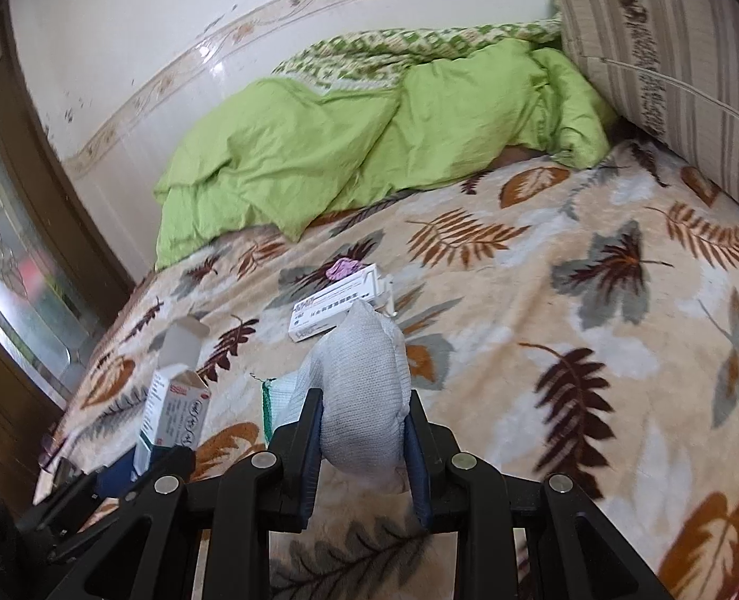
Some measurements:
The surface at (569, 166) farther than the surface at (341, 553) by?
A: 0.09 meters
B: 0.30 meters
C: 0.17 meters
B
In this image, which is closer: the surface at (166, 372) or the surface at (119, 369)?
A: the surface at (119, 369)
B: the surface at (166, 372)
B
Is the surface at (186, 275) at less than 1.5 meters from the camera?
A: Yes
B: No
A
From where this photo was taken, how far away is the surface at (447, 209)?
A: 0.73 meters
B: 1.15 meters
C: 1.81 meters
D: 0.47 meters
D
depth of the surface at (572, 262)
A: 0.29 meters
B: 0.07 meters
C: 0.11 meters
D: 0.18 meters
A
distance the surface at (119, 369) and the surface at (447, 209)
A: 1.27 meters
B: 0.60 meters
B
